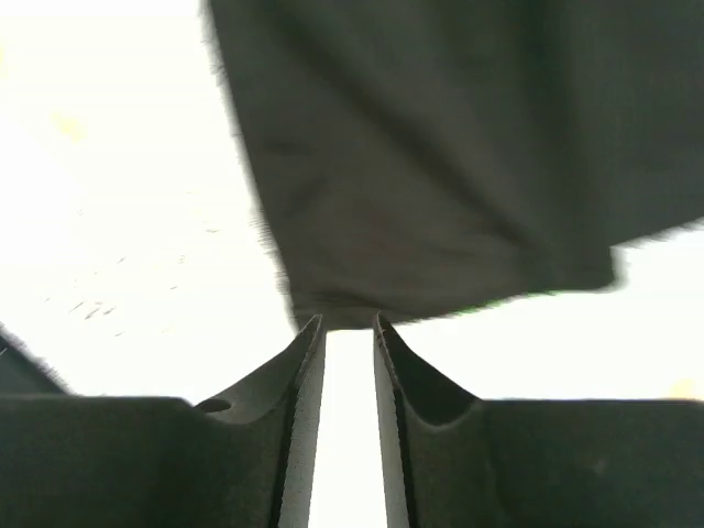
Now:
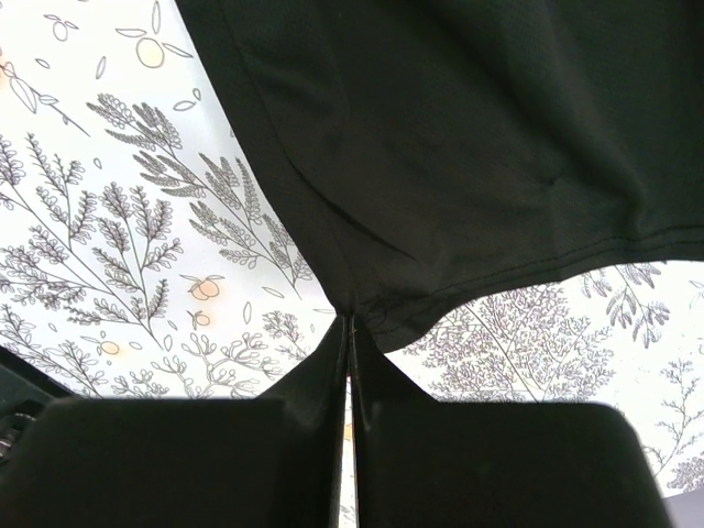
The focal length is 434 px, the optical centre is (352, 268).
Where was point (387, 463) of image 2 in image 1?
on the gripper
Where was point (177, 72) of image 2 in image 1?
[224, 144]
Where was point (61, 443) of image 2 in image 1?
on the gripper
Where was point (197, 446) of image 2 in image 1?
on the gripper
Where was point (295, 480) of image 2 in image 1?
on the gripper
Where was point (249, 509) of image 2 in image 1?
on the gripper
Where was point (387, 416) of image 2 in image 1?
on the gripper
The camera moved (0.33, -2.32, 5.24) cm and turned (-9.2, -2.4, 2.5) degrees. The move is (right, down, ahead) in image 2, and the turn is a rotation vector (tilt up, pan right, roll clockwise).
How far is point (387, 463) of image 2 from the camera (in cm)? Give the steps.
In image 1: it moves with the camera, so can't triangulate
Estimated depth ≈ 3.2 cm
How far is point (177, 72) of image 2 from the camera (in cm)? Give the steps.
In image 1: (224, 144)
Lens distortion: small
Corrected for the turn = (224, 144) rotated by (9.2, 2.4, -2.5) degrees = (229, 72)
Disparity in x = 229 - 177 = 52 px
Pixels from centre = 229 - 352 = -123 px
Depth = (focal length × move right - pixels from centre × move ahead) / disparity = (434 × 0.33 - (-123) × 5.24) / 52 = (143.22 - (-644.52)) / 52 = 787.74 / 52 = 15.1 cm
